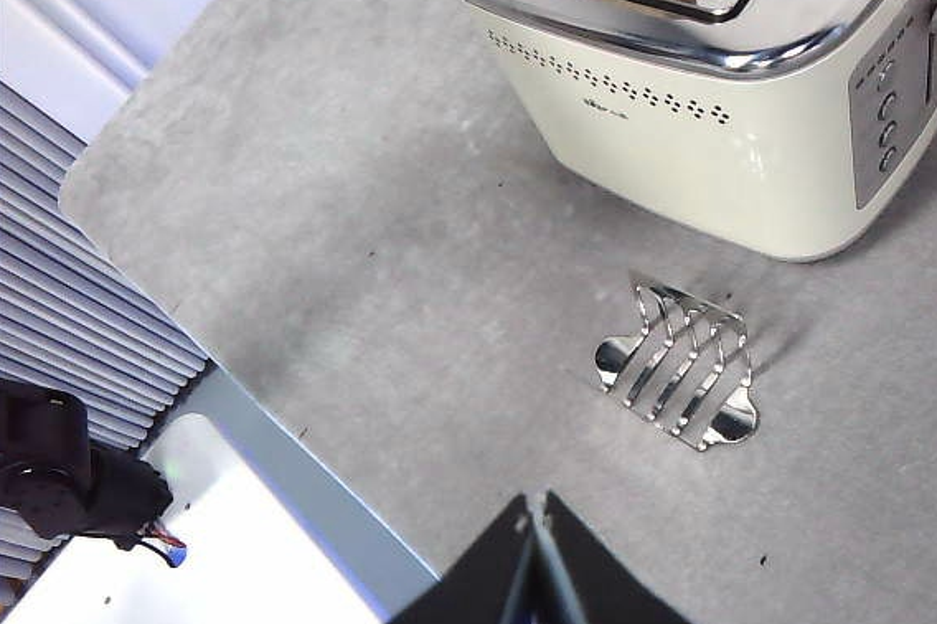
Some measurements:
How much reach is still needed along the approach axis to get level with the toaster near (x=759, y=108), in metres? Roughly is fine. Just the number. 0.25
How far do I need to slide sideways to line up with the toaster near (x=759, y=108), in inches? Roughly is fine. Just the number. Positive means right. 4
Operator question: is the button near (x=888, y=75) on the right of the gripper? yes
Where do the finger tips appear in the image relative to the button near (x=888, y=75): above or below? below
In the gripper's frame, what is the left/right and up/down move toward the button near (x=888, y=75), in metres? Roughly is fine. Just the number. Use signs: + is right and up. 0.16, 0.07
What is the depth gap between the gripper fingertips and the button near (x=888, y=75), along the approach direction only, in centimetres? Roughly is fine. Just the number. 27
